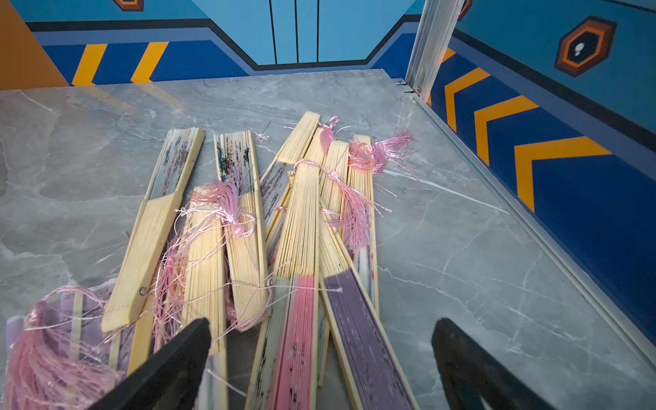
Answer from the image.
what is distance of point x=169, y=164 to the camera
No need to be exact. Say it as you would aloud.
two hundred forty millimetres
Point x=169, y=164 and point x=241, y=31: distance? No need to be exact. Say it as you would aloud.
two hundred forty-one millimetres
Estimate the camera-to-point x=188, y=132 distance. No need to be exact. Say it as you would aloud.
two hundred sixty-nine millimetres
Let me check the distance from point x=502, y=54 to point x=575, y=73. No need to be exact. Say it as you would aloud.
ninety-five millimetres
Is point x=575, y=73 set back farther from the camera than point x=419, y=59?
no
